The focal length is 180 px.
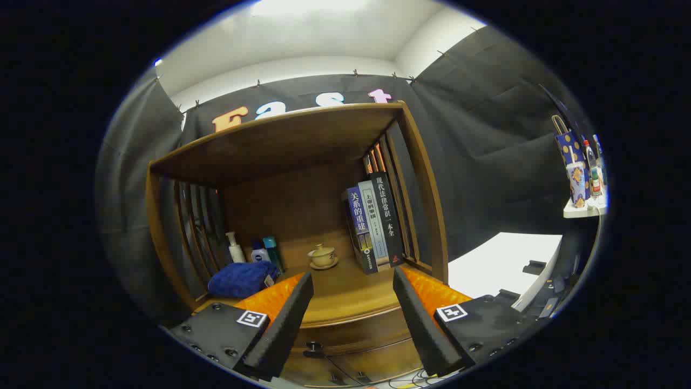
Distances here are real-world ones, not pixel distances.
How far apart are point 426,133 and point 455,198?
562mm

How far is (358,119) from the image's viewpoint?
318 mm

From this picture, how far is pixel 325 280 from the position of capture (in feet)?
1.430

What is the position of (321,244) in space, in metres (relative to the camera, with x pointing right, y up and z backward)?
(-0.091, -0.158, -0.550)

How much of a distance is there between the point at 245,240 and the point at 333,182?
418 millimetres

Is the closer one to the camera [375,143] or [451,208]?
[375,143]

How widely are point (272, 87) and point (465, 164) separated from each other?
1.642m

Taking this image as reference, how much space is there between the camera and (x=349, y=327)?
10.91 inches

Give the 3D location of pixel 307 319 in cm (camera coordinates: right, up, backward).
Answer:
(-7.9, -25.2, -25.2)

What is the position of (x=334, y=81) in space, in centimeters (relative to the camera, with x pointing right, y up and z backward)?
(-12.7, 109.1, -109.3)

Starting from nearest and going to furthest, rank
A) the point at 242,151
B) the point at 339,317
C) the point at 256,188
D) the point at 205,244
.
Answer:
the point at 339,317, the point at 242,151, the point at 205,244, the point at 256,188

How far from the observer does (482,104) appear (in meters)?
0.768

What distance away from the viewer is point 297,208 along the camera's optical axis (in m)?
0.609

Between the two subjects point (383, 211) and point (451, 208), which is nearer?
point (383, 211)

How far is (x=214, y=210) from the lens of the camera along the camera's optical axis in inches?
20.75

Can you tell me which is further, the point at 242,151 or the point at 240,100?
the point at 240,100

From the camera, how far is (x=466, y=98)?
0.868m

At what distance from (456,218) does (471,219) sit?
14.3 centimetres

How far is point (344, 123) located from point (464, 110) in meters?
1.196

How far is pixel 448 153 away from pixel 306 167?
1042 mm

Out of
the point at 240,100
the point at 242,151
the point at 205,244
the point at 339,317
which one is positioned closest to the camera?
the point at 339,317

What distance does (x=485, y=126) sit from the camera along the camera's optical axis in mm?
835

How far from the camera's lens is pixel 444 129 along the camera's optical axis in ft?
3.562
